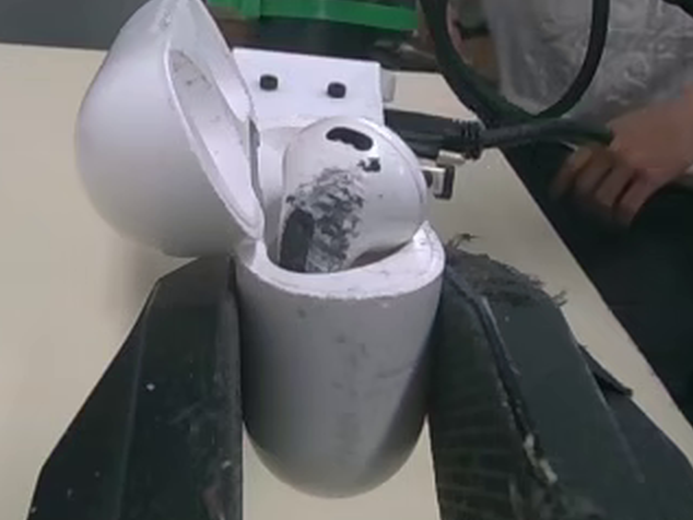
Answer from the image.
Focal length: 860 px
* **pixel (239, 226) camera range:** 94 mm
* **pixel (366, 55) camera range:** 287 mm
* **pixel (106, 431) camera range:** 66 mm
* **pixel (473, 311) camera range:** 78 mm
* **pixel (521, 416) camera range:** 67 mm
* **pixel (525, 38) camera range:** 919 mm
